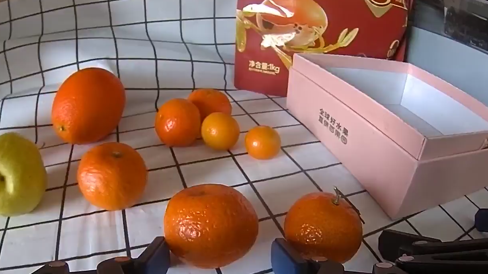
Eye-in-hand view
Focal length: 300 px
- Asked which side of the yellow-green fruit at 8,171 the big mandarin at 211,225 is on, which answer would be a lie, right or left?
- Left
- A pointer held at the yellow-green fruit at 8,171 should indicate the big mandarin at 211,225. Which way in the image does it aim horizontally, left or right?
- Right
